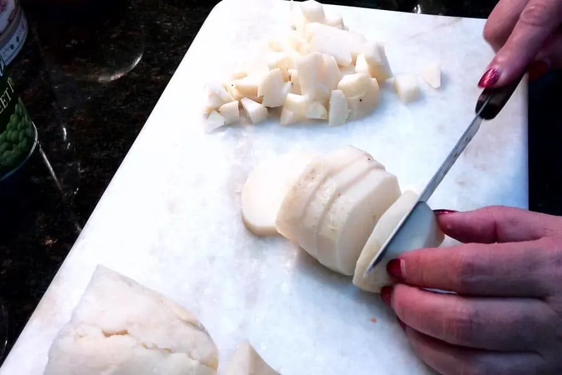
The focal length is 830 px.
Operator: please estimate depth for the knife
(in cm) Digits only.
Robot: 46.9
